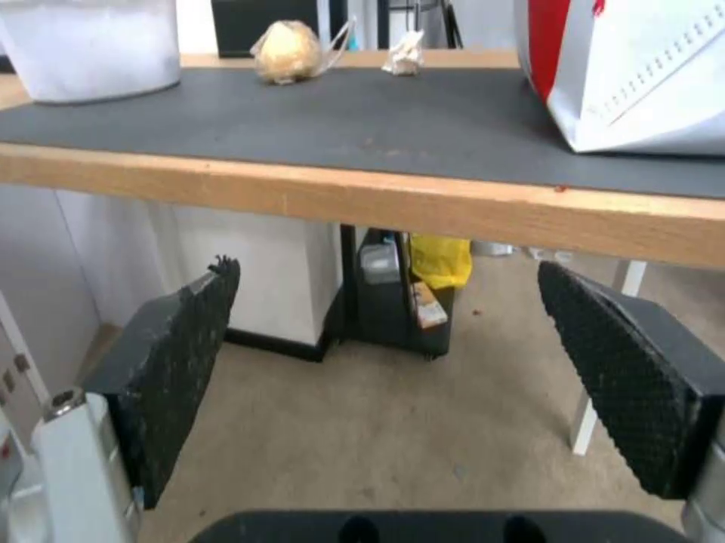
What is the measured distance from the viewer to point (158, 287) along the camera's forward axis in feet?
4.198

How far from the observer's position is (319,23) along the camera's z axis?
33.32 inches

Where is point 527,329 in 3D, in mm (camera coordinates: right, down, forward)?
(606, 161, 1350)

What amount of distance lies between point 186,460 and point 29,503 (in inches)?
44.94

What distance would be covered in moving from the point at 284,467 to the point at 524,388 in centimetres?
74.9

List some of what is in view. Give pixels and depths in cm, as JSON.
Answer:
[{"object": "beige plastic-wrapped ball", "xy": [286, 51], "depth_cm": 50.0}]

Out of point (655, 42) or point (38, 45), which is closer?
point (655, 42)

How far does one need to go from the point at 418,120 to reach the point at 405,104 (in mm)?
57

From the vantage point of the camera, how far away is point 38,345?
3.751 feet

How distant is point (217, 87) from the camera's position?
0.524m

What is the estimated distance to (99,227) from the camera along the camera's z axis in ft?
4.094

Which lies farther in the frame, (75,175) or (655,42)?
(75,175)

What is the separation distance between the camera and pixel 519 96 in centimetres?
40.0

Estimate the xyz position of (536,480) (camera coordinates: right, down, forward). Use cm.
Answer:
(45.1, 40.9, 95.0)

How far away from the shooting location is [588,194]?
214 mm

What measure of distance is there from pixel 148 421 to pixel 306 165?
8.41 inches

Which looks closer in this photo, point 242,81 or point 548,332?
point 242,81

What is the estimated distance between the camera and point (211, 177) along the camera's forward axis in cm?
28.2
